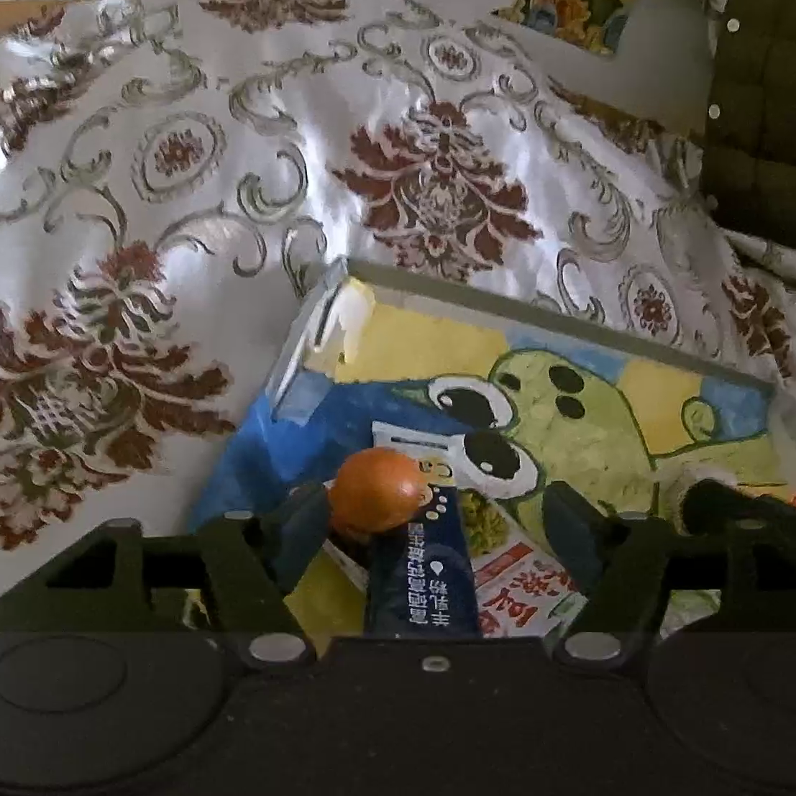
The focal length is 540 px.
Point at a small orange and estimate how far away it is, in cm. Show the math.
Position in the image: (375, 489)
Opposite edges: (357, 453), (390, 530)
Span in pixels = √((390 − 357)² + (530 − 453)²) = 84 px
Actual span ≈ 3.2 cm
Depth = focal length × actual span / span in pixels = 540 × 3.2 / 84 = 20.6 cm
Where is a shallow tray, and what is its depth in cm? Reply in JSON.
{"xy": [502, 305], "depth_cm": 35.9}
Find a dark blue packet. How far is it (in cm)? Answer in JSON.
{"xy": [422, 578], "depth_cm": 18.2}
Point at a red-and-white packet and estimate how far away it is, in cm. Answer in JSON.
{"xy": [523, 594], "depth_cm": 19.6}
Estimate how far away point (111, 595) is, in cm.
6.3
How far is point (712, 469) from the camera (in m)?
0.309
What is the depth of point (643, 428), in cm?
33.4
